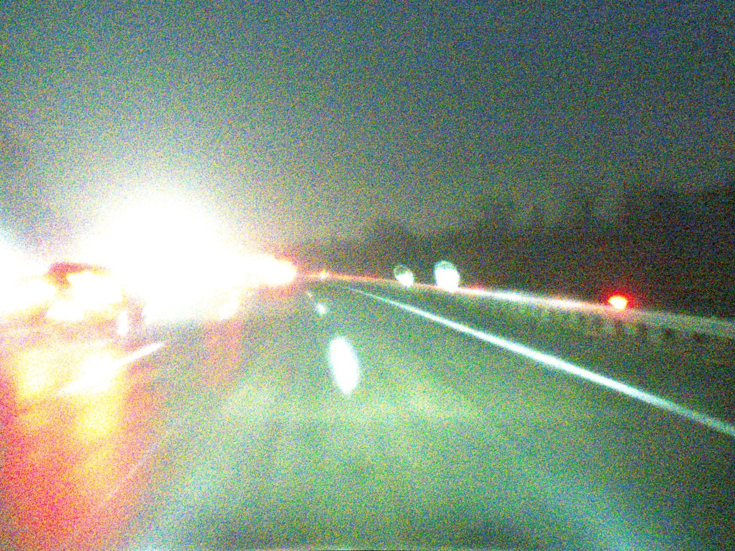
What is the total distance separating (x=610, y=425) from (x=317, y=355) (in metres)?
6.90

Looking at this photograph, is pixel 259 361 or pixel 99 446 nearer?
pixel 99 446

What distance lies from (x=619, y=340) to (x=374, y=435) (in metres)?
12.6

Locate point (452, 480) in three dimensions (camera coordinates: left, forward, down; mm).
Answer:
(-645, 5653, 1482)

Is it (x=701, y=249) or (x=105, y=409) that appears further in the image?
(x=701, y=249)

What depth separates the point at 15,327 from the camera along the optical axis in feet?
46.0

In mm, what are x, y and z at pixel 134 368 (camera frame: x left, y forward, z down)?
(3659, 11652, 1404)

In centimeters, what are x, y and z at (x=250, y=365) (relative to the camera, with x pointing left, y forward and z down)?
(192, 1216, 140)

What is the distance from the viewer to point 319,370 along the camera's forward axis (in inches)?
464

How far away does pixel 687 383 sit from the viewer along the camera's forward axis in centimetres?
1069

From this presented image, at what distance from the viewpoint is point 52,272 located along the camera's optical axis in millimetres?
14019

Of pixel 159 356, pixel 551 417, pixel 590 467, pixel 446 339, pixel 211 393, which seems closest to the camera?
pixel 590 467

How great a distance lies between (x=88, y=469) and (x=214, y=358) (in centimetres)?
719

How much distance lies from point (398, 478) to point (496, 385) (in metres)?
4.74

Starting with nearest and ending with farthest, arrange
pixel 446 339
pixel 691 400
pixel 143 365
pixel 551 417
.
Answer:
pixel 551 417 < pixel 691 400 < pixel 143 365 < pixel 446 339

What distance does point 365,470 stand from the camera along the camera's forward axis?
5906 mm

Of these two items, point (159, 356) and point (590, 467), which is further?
point (159, 356)

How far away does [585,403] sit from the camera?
350 inches

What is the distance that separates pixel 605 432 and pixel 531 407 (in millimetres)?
1359

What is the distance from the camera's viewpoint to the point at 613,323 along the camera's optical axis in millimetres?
19756

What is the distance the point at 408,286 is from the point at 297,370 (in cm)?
4354

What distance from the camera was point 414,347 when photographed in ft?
50.0

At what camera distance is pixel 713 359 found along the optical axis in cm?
1366
